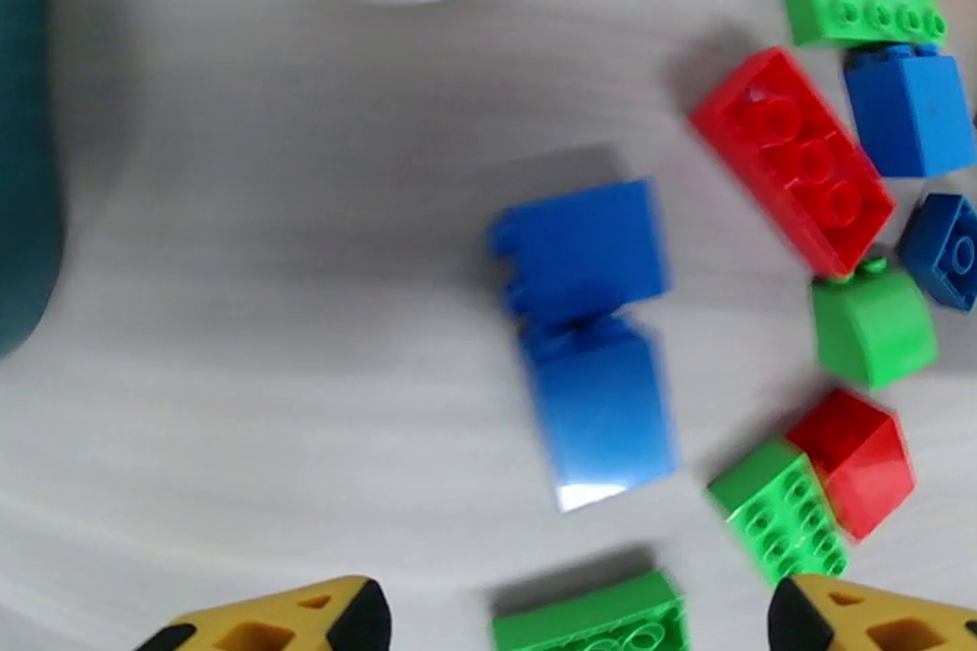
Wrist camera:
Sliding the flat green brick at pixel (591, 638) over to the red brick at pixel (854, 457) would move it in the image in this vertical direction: up.
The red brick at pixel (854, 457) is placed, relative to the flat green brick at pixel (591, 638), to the right in this shot.
